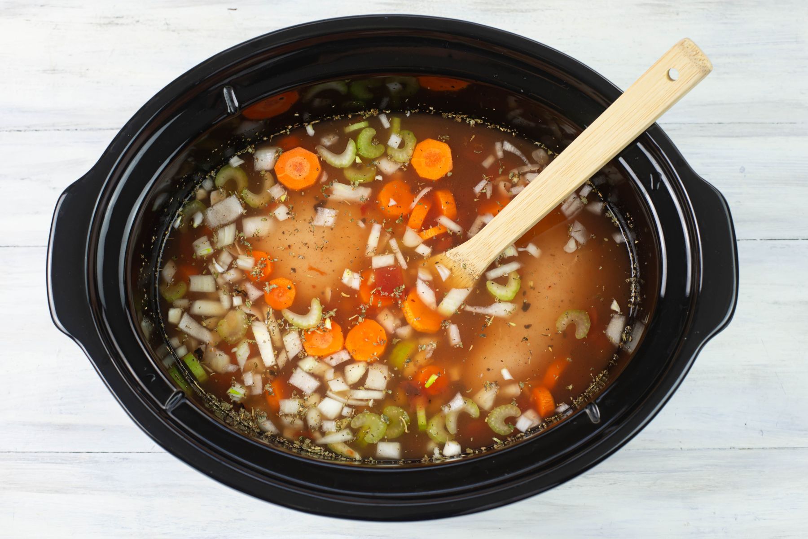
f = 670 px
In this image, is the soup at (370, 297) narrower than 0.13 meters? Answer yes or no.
No.
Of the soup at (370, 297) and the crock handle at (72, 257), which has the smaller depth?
crock handle
